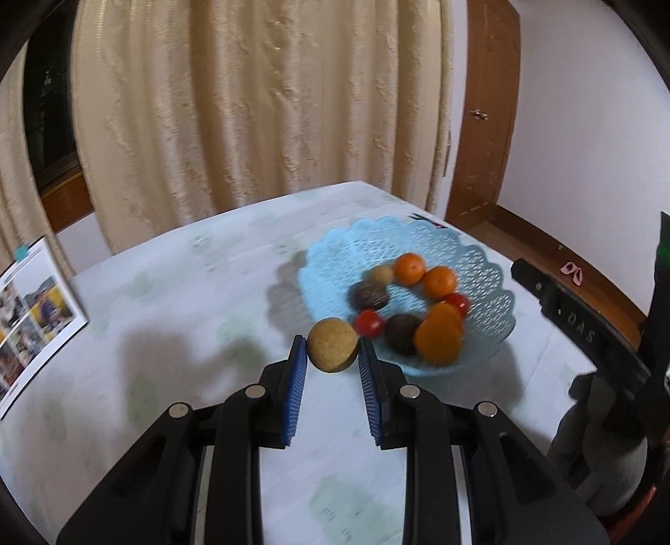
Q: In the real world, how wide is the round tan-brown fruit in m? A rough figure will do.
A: 0.02
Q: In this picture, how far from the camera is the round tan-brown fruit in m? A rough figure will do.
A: 0.11
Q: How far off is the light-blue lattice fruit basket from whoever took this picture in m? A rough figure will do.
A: 0.26
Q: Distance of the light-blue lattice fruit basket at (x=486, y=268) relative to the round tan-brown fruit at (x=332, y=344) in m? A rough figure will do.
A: 0.23
